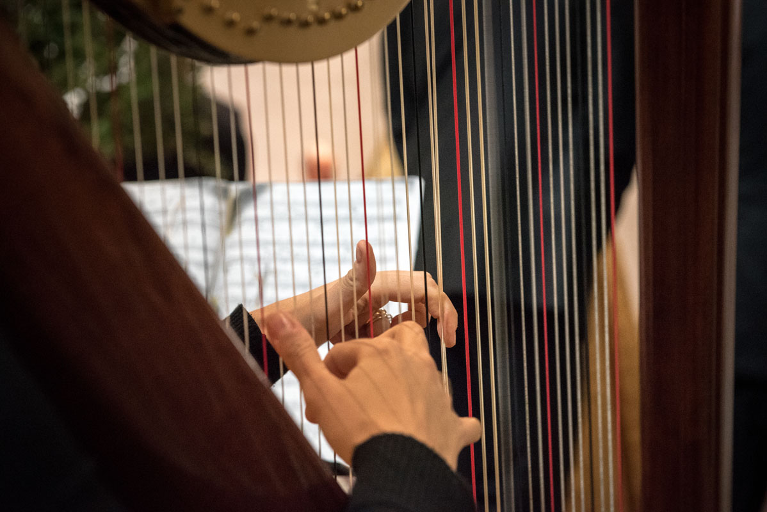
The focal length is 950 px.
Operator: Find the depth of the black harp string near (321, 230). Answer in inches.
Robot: 27.0
